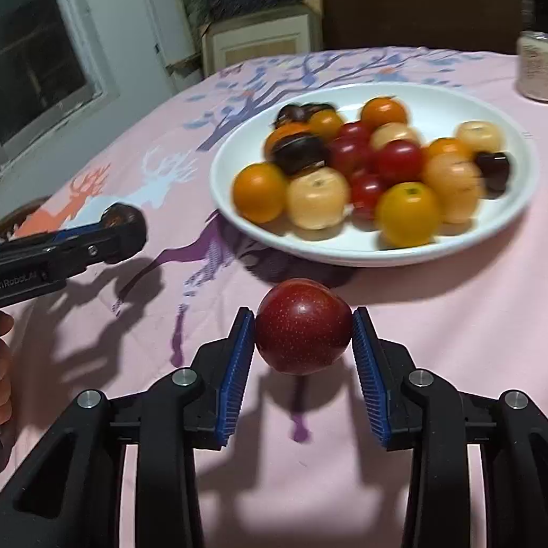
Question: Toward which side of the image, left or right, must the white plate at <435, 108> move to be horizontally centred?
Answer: Left.

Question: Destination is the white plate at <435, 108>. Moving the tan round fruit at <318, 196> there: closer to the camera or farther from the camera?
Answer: Farther.

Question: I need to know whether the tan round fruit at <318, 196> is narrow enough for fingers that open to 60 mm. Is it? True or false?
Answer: True.

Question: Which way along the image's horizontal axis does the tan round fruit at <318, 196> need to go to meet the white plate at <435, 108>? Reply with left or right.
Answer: Right.

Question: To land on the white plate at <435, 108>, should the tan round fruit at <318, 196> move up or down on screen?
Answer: Up.

